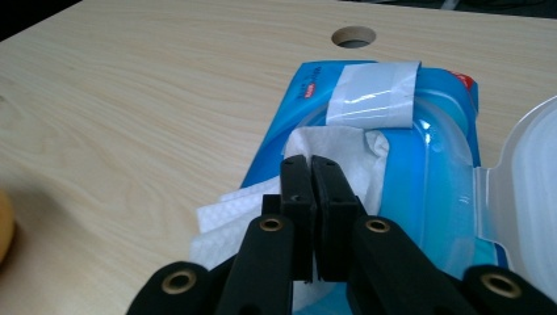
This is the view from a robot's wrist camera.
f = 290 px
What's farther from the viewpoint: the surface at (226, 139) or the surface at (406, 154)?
The surface at (226, 139) is further away.
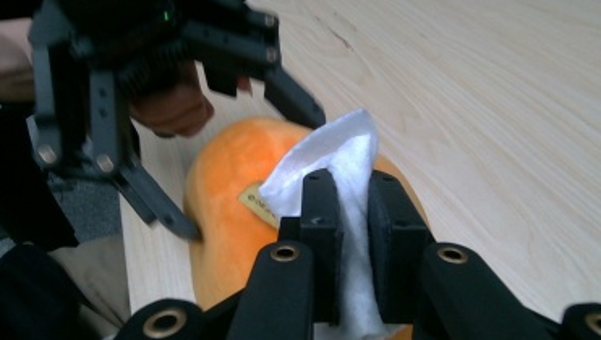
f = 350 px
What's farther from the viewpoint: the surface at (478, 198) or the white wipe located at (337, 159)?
The surface at (478, 198) is further away.
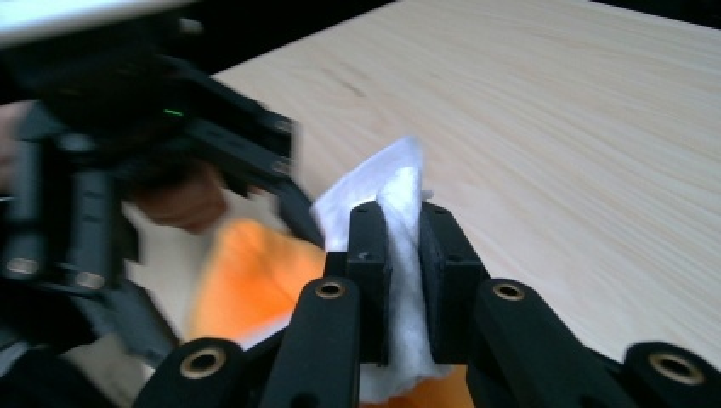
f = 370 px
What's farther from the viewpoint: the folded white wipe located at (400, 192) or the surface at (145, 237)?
The surface at (145, 237) is further away.
